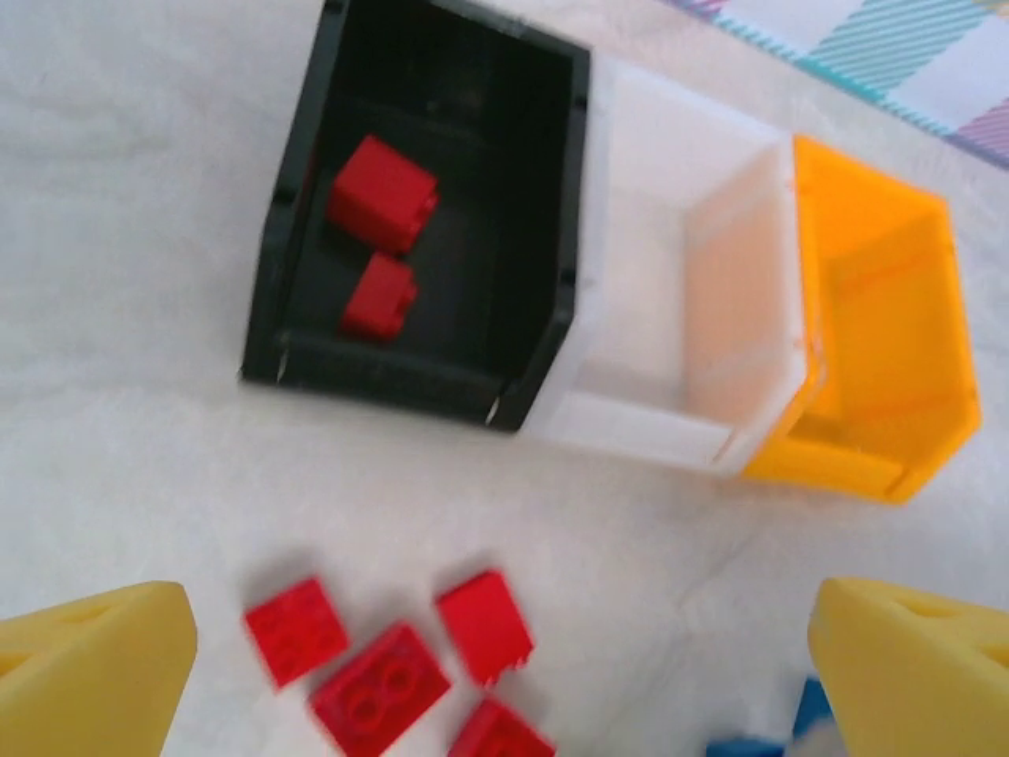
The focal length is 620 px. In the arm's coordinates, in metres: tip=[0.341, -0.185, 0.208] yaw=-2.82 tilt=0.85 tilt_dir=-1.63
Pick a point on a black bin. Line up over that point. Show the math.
Black bin: at (536, 339)
Where the gripper would land: (327, 596)
Error right in the picture ≈ 0.069 m
Error up in the picture ≈ 0.098 m
Picture right, in the arm's axes = (cos(yaw), sin(yaw)) = (cos(-2.82), sin(-2.82)) = (-0.949, -0.316)
Picture up, in the arm's axes = (-sin(yaw), cos(yaw)) = (0.316, -0.949)
Move = error right × picture right + error up × picture up = 0.069 × (-0.949, -0.316) + 0.098 × (0.316, -0.949) = (-0.035, -0.115) m
New position = tip + move = (0.341, -0.185) + (-0.035, -0.115) = (0.306, -0.300) m
Length of the move = √((-0.035)² + (-0.115)²) = 0.120 m
Lined up before moving (within 0.02 m)? 0.120 ≥ 0.02, so no
